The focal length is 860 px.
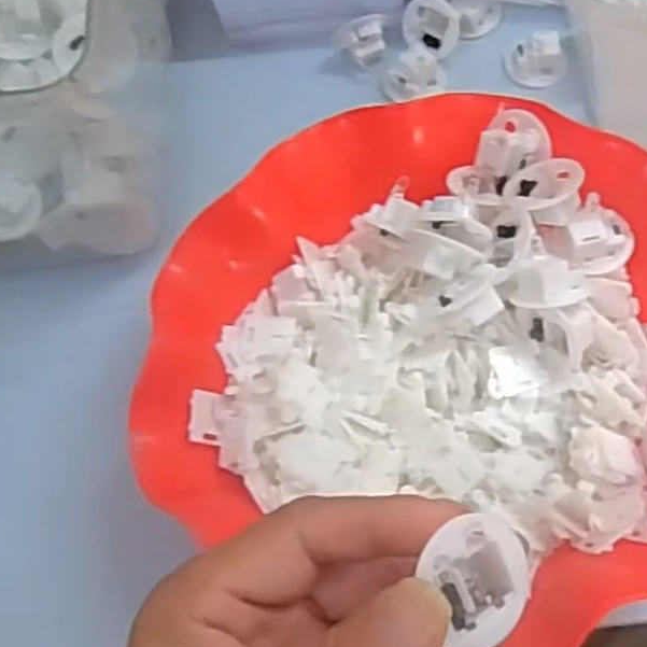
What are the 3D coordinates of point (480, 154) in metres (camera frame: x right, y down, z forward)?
(0.067, -0.072, 0.358)

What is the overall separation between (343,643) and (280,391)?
0.138m

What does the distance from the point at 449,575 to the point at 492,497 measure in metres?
0.112

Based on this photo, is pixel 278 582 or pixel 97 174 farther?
pixel 97 174

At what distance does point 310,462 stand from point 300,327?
6.0 cm

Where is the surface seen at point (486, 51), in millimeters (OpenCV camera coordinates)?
(87, -146, 451)

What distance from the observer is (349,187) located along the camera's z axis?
373 millimetres

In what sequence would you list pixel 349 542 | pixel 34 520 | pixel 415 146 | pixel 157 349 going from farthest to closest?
pixel 34 520 → pixel 415 146 → pixel 157 349 → pixel 349 542

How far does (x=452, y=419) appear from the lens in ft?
1.113

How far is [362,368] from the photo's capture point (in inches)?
13.14

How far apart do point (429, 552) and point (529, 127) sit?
0.683ft

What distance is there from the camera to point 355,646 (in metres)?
0.202

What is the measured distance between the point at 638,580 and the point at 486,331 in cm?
11.2

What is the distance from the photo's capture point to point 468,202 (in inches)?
13.23

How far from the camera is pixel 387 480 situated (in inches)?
13.12

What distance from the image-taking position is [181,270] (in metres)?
0.356

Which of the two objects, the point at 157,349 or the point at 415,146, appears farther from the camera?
the point at 415,146

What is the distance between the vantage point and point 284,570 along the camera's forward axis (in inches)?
8.95

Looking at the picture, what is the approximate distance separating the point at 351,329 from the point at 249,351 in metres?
0.042

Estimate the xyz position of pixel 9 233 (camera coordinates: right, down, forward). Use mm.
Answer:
(-134, -40, 404)

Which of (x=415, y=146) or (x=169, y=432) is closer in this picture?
(x=169, y=432)

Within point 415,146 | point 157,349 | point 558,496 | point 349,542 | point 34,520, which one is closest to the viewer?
point 349,542

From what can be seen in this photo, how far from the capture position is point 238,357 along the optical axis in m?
0.351
